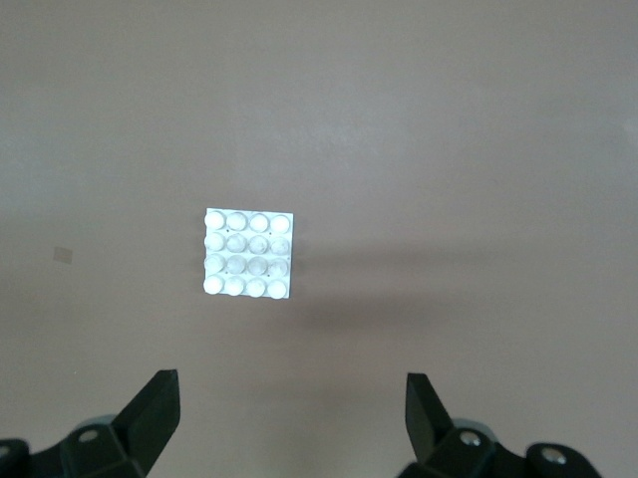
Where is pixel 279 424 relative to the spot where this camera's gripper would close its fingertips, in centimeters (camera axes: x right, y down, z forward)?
(-5.7, 23.7, 45.3)

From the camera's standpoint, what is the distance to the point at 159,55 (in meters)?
0.547

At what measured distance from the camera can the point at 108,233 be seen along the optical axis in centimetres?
58.6

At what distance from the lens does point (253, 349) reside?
602 mm

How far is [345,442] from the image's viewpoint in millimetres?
616

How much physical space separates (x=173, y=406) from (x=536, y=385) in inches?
23.96

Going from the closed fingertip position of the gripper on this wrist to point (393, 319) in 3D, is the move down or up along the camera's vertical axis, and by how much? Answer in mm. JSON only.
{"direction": "down", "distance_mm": 59}

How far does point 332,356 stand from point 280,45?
463 mm

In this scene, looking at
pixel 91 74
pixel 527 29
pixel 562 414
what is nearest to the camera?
pixel 527 29

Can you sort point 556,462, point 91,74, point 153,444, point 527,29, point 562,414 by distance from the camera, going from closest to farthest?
point 556,462 < point 153,444 < point 527,29 < point 91,74 < point 562,414

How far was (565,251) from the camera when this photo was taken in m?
0.559

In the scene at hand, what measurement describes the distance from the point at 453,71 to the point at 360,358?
44.1 centimetres

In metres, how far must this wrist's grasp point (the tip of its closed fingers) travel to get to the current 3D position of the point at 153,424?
0.058

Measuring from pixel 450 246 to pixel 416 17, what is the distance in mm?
323

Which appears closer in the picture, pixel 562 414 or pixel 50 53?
pixel 50 53

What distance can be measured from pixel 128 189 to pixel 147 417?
20.77 inches

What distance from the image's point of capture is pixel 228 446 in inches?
24.66

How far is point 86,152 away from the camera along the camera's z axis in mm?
571

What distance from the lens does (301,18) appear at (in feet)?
1.744

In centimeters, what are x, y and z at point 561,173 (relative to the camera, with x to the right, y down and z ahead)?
(34.2, -9.5, 54.4)

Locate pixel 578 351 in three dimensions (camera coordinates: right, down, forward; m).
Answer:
(0.389, 0.167, 0.578)

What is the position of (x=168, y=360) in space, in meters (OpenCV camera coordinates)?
(-0.243, 0.192, 0.611)

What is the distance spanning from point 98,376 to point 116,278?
0.170 m

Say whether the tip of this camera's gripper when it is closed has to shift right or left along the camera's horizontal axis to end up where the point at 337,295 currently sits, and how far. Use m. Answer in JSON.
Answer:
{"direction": "right", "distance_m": 0.035}

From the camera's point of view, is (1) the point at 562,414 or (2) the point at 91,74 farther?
(1) the point at 562,414

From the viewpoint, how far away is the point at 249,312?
59.4 centimetres

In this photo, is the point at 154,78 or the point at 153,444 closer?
the point at 153,444
